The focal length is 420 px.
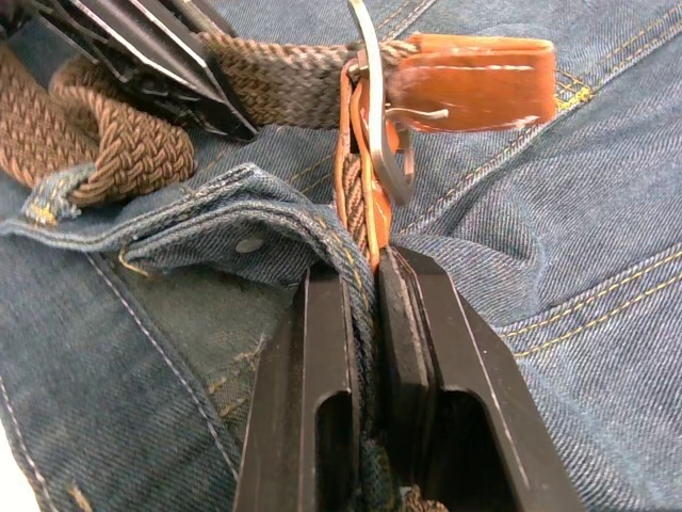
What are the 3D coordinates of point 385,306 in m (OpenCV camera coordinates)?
(0.007, 0.009, 0.069)

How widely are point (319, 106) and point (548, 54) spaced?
0.059 metres

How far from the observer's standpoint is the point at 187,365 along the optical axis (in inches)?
4.16

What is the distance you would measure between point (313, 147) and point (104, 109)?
0.063m

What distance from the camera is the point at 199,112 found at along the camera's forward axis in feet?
0.430

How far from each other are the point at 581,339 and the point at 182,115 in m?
0.134

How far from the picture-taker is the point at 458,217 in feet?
0.426

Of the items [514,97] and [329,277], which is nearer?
[329,277]

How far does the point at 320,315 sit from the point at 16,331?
101 mm

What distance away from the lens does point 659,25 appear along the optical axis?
16.6cm

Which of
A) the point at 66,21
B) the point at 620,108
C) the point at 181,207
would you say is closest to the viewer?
the point at 181,207

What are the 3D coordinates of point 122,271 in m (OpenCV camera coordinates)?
(-0.063, 0.005, 0.120)

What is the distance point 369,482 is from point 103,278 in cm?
9.3

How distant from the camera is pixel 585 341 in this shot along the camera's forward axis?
0.112 meters

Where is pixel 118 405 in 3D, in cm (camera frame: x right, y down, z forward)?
(-5.4, 3.7, 10.3)

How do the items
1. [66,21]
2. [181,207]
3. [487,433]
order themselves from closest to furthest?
[487,433]
[181,207]
[66,21]

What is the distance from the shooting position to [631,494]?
0.091 m

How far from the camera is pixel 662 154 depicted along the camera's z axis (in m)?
0.137

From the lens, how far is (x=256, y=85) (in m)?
0.123

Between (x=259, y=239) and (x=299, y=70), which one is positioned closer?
(x=259, y=239)

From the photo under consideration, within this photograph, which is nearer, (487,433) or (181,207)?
(487,433)

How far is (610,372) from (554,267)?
3.1cm

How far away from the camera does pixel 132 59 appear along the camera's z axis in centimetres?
11.3
